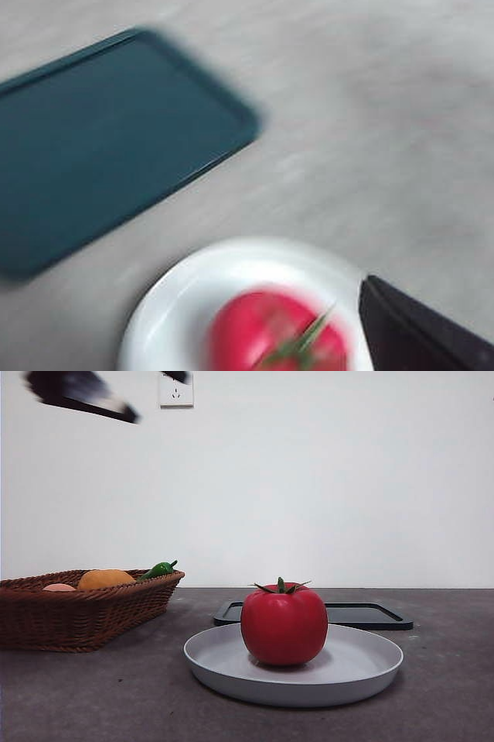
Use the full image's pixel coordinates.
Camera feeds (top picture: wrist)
The tomato at (x=278, y=359) - up or down from the tool axis in the wrist image? That's a move down.
Tell me whether the tomato at (x=278, y=359) is left or right of the end effector. I'm going with right.
How far ahead, along the approach direction, is the tomato at (x=278, y=359) from the gripper fingers, in millimetres? About 157 mm.
